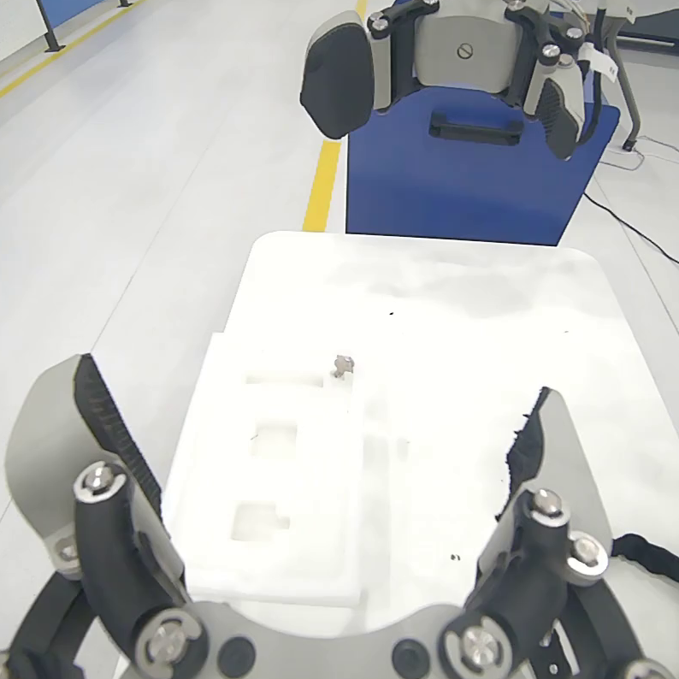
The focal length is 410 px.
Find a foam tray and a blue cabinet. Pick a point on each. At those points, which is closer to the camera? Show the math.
Foam tray: pixel (280, 510), depth ≈ 41.0 cm
Blue cabinet: pixel (470, 175), depth ≈ 68.2 cm
Depths: 41.0 < 68.2
Closer to the camera: foam tray
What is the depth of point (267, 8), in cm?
372.4
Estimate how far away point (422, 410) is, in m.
0.514
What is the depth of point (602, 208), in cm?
183.2
